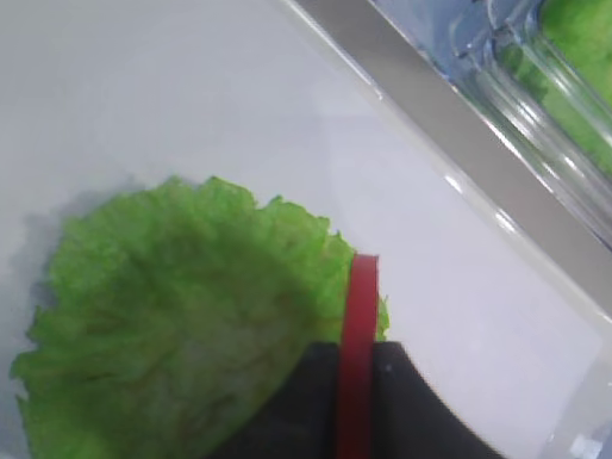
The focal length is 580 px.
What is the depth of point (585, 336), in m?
0.269
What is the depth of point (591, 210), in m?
0.238
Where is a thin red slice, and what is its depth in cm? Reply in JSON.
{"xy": [355, 357], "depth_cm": 11.8}
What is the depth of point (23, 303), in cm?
18.5
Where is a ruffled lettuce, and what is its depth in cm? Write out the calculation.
Pixel: (174, 334)
Opposite edges: (26, 432), (292, 203)
Span in pixels = sqrt((292 - 26)^2 + (432 - 203)^2) = 351 px
True span ≈ 10.3 cm
Depth = focal length * true span / span in pixels = 580 * 10.3 / 351 = 17.0 cm
